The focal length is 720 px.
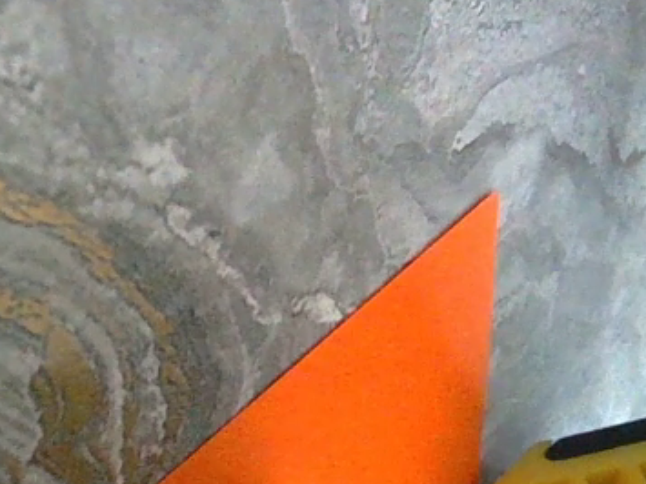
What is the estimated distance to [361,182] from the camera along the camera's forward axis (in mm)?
88

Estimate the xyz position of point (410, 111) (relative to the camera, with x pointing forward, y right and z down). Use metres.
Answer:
(0.094, 0.011, -0.016)

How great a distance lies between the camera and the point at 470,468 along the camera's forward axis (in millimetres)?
148

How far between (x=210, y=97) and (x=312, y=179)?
0.019 metres

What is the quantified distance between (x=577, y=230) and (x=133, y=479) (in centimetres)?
13.1

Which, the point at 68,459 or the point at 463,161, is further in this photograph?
the point at 463,161

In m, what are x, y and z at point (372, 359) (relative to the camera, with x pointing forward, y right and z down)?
(0.101, 0.007, 0.017)

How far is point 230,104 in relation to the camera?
0.219 ft

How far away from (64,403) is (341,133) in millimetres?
42

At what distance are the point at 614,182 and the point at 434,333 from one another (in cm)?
9.3

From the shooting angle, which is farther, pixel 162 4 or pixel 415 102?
pixel 415 102

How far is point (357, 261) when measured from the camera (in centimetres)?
9.2

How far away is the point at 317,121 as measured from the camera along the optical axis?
0.256ft

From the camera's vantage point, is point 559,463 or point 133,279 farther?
point 559,463

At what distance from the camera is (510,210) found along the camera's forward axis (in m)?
0.132

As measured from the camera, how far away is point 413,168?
0.098 meters

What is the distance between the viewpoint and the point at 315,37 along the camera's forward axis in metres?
0.075
